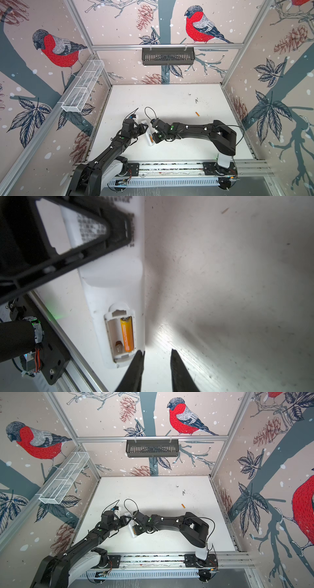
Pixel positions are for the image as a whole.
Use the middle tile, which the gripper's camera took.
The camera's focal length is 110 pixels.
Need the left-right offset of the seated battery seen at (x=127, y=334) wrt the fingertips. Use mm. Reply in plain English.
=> Measured sideways from the fingers, the position of the seated battery seen at (x=127, y=334) is 28 millimeters left.
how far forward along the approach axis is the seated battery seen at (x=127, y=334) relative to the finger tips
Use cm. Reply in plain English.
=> Along where the gripper points, the separation between its tips and the seated battery seen at (x=127, y=334) is 2.0 centimeters.
